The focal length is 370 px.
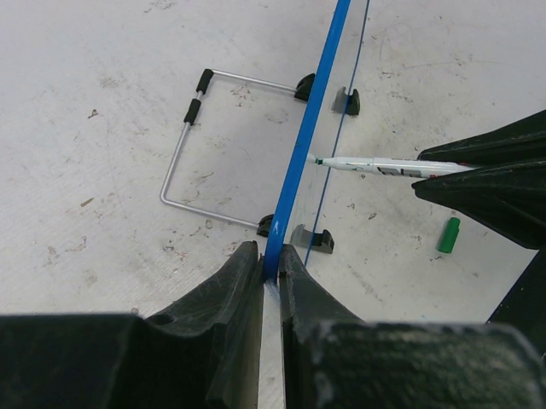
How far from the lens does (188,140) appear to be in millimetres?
376

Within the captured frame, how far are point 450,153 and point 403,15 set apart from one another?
35.6 centimetres

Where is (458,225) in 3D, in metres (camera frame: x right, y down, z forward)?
(0.201, 0.023, 0.392)

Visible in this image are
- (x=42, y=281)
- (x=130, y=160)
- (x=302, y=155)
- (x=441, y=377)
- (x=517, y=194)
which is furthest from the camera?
(x=130, y=160)

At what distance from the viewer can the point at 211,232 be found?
0.350m

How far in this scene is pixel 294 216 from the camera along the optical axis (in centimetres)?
14.7

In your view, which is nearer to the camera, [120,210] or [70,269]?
[70,269]

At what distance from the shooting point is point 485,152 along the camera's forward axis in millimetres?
198

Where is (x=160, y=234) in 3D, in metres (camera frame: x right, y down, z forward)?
(-0.103, 0.028, 0.342)

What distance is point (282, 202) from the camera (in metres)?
0.134

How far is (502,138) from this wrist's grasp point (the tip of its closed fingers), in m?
0.140

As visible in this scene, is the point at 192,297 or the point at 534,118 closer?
the point at 192,297

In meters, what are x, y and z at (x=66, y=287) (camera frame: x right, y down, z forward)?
(-0.176, 0.071, 0.315)

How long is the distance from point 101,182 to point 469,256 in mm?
379

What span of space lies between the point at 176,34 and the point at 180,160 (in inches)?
6.05

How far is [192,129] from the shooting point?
0.380 meters

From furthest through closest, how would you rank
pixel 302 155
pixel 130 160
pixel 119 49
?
pixel 119 49 → pixel 130 160 → pixel 302 155

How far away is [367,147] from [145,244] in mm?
251

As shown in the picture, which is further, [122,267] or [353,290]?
[353,290]

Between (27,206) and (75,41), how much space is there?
0.184m

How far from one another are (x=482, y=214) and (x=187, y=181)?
256mm

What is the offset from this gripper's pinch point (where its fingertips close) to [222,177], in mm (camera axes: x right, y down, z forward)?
(-49, -45, 219)

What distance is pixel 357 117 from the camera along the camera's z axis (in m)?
0.417

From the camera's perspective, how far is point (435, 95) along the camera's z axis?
1.460 feet

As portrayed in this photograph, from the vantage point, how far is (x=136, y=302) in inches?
12.61

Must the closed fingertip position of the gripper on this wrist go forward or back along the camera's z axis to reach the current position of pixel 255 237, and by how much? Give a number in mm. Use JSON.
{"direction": "forward", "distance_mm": 205}

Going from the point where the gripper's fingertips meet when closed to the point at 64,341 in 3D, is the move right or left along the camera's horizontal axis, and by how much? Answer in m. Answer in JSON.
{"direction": "left", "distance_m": 0.018}
